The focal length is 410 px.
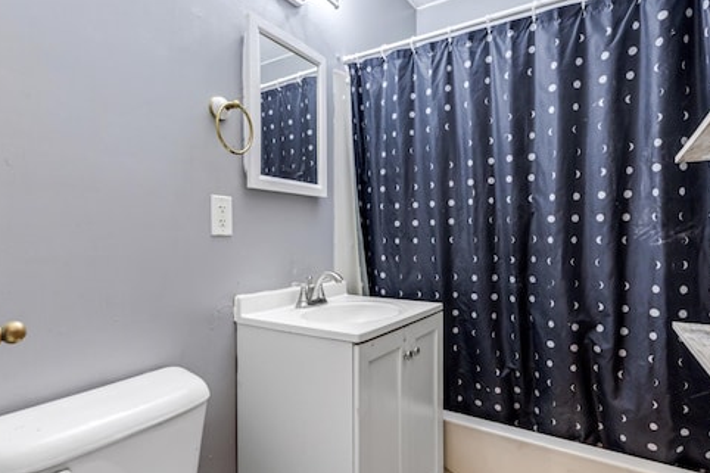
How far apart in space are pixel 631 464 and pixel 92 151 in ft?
6.19

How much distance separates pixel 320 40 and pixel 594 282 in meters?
1.41

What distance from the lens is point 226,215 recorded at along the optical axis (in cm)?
129

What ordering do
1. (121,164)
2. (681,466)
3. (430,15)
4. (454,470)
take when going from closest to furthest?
(121,164) < (681,466) < (454,470) < (430,15)

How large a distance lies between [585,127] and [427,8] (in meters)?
1.41

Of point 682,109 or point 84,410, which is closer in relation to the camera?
point 84,410

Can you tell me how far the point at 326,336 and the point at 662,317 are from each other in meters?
1.10

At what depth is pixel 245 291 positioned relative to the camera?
137 cm

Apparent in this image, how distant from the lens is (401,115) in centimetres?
187

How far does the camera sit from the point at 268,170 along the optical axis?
1451 mm

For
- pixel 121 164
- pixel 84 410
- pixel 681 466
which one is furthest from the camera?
pixel 681 466

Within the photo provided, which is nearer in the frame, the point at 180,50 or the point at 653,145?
the point at 180,50

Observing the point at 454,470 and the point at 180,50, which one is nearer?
the point at 180,50

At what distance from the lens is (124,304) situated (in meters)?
1.02

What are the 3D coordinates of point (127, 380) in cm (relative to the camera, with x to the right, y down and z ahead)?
(-57, 36, 97)

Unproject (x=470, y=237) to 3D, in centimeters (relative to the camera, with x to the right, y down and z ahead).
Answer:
(46, 1, 170)

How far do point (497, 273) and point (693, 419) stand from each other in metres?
0.75

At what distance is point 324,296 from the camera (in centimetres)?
164

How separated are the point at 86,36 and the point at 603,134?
1.57 meters

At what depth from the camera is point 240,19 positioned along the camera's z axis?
1369 millimetres

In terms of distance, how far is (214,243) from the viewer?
4.14 ft

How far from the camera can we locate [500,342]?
165cm

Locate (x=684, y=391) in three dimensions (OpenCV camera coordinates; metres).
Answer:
(1.06, 0.50, 1.37)
